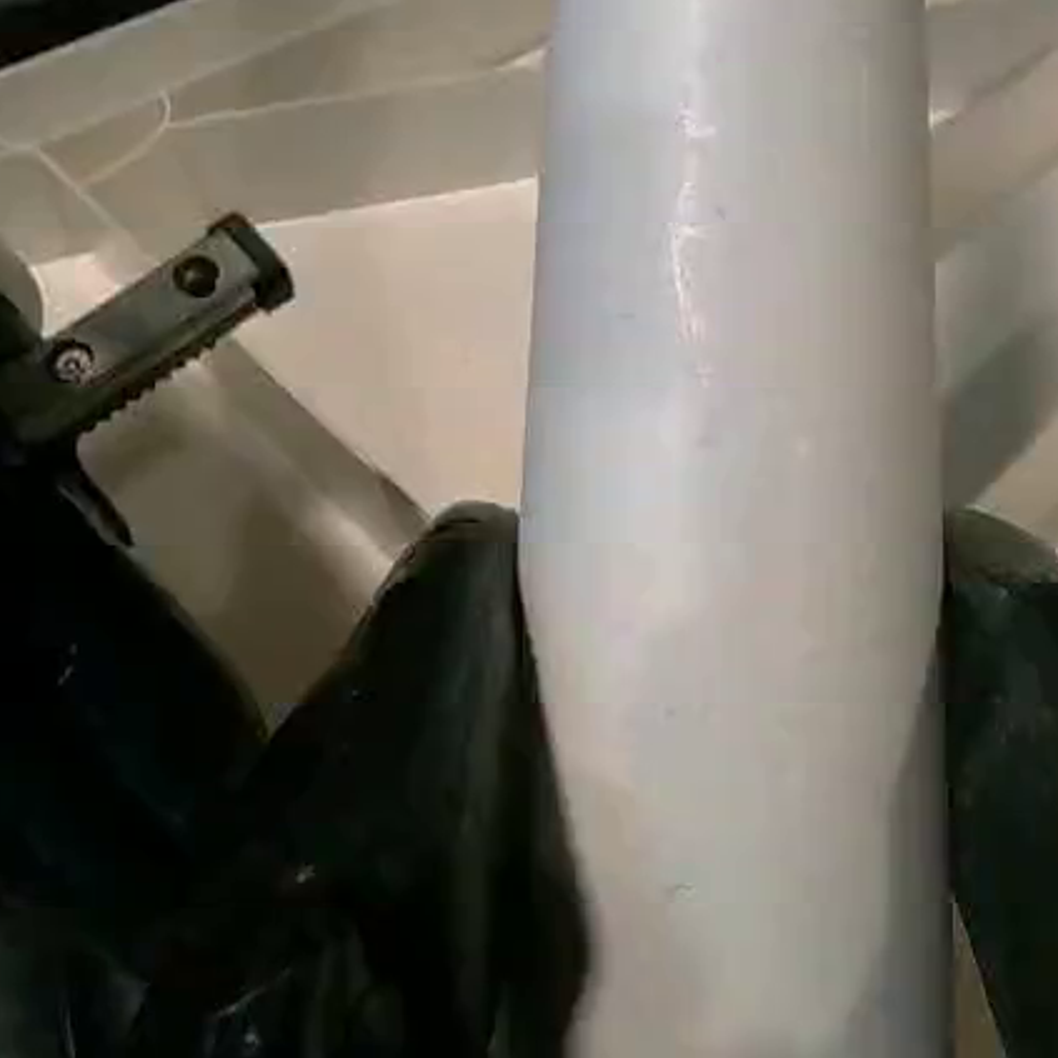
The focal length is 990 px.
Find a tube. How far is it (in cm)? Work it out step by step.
Location: (736, 363)
Edge pixels: (527, 466), (939, 459)
Apparent span = sqrt((939 - 527)^2 + (466 - 459)^2) = 412 px
Actual span ≈ 4.0 cm
Distance from the camera = focal length * actual span / apparent span = 990 * 4.0 / 412 = 9.6 cm
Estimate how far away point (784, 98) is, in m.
0.096
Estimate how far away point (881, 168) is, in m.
0.097
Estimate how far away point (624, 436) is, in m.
0.090
